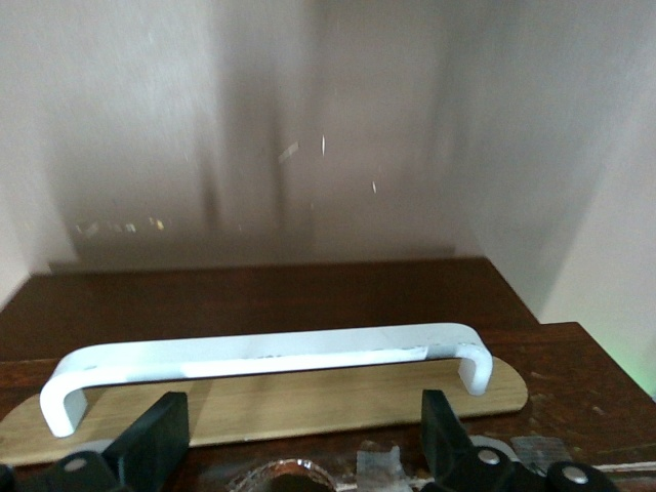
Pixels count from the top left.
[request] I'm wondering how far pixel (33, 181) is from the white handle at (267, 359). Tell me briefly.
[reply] Pixel (33, 181) lies at a distance from the white handle at (267, 359) of about 20.6cm.
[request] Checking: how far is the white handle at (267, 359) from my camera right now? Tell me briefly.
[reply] The estimated depth of the white handle at (267, 359) from the camera is 14.2cm.
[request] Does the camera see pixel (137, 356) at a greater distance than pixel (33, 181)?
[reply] No.
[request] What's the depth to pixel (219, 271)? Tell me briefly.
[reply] Pixel (219, 271) lies at roughly 28.5cm from the camera.
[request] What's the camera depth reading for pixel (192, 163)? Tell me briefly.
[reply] The depth of pixel (192, 163) is 25.0cm.
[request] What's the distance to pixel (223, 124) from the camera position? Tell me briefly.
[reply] The estimated depth of pixel (223, 124) from the camera is 24.0cm.
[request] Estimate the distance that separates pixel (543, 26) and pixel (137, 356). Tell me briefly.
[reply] Straight-line distance, pixel (543, 26) to pixel (137, 356): 27.6cm.
